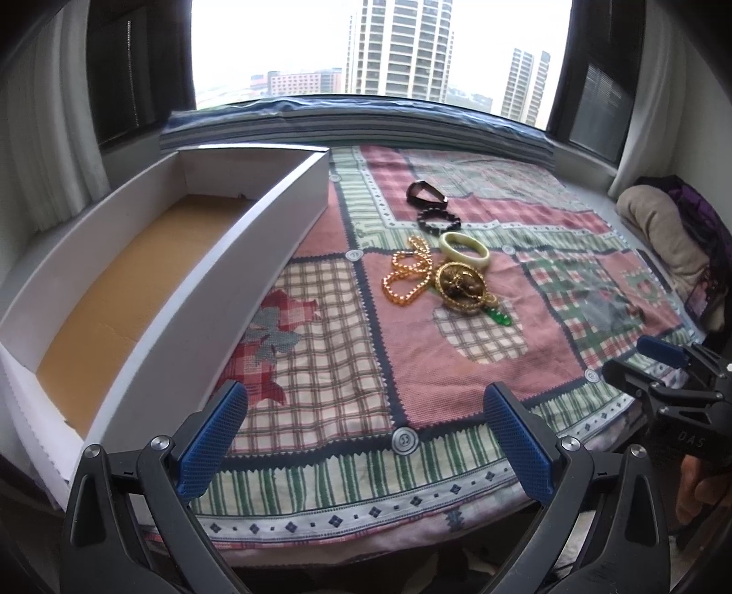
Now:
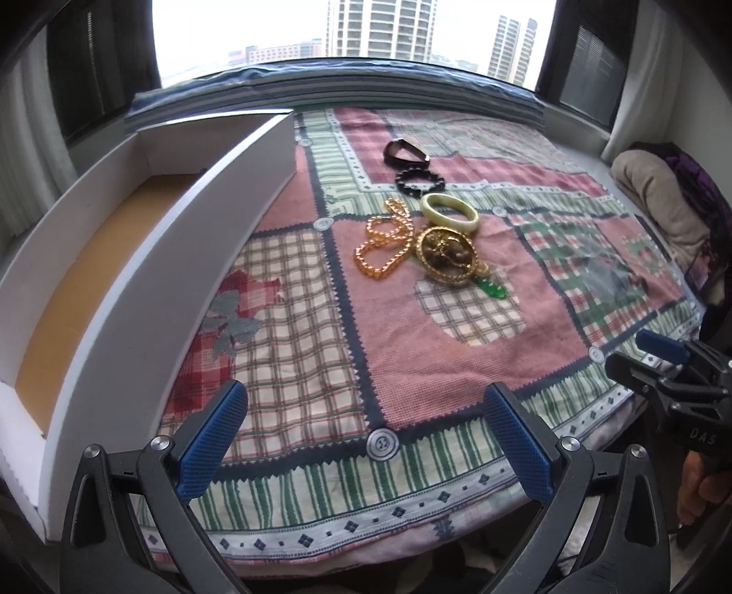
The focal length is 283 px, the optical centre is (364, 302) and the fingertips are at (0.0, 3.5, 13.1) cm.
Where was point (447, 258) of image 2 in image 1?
[462, 290]
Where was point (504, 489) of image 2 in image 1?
[507, 487]
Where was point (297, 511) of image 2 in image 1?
[330, 494]
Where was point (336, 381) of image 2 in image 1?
[367, 386]
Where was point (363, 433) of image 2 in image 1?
[389, 430]
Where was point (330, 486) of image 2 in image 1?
[359, 474]
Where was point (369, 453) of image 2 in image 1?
[394, 448]
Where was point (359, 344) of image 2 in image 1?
[386, 358]
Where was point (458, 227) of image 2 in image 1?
[471, 263]
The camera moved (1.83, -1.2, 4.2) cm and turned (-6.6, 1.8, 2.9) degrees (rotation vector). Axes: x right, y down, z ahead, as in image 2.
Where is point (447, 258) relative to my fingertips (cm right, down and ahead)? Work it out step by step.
Same point in image 1: (462, 290)
Lens distortion: small
With the camera's turn undone = (462, 290) rotated by (6.6, -1.8, -2.9) degrees = (452, 253)
Shift in x = 452 - 447 = 5 px, too small to triangulate
Estimated depth ~ 28.0 cm
Right of the camera ~ 8.6 cm
Down from the camera ~ -4.4 cm
Offset = (right, down, depth) - fingertips = (8.6, -4.4, 28.0) - (0.0, 3.5, 13.1) = (8.6, -7.9, 14.9) cm
If I closed now, would that point be between the fingertips? no
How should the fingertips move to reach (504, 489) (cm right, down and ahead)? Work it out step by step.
Same point in image 1: (507, 487)
Lens distortion: noticeable, but triangulation still works here
With the camera's turn undone = (507, 487) rotated by (6.6, -1.8, -2.9) degrees = (495, 435)
Shift in y = 435 - 489 = -54 px
Pixels from centre = 435 - 302 = 133 px
Depth = (focal length * move down - pixels from centre * move ahead) / shift = (283 * (-1.2) - 133 * 4.2) / (-54) = (-339.6 - 558.6) / (-54) = -898.2 / (-54) = 16.6 cm
Right of the camera ~ 11.1 cm
Down from the camera ~ 14.8 cm
Offset = (right, down, depth) - fingertips = (11.1, 14.8, 16.6) - (0.0, 3.5, 13.1) = (11.1, 11.3, 3.5) cm
If I closed now, would that point be between the fingertips? no
